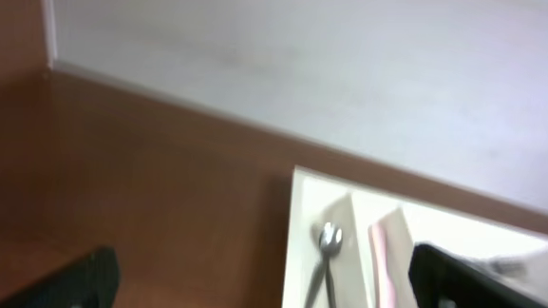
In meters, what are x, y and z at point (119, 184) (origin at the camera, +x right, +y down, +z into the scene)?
(-0.222, 0.044, 0.435)

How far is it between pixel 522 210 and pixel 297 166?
514 millimetres

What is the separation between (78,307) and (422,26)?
617 millimetres

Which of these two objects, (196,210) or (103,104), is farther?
(103,104)

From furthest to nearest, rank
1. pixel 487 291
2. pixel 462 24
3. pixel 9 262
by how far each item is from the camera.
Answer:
1. pixel 462 24
2. pixel 9 262
3. pixel 487 291

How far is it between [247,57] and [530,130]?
57.5 cm

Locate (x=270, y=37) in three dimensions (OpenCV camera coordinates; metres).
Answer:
(-0.008, -0.221, 0.584)

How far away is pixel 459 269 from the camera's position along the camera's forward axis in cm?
7.5

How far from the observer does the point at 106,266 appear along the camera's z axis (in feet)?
0.287

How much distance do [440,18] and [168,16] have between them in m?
0.496

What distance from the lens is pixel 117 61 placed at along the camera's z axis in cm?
64.7

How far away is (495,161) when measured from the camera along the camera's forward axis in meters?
0.655

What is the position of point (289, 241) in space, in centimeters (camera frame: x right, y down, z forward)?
(1.7, 10.2, 36.1)

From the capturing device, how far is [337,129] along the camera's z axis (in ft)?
2.184

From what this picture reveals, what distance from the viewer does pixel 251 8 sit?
1.845 feet

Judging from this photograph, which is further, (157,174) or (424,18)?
(424,18)

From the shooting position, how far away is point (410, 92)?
1.978 feet

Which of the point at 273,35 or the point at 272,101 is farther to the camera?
the point at 272,101

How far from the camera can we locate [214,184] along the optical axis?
48.9 centimetres

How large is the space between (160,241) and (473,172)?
651 mm

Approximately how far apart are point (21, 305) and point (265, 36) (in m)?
0.584

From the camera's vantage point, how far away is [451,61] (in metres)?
0.564

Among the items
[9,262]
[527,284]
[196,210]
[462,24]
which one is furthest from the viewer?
[462,24]
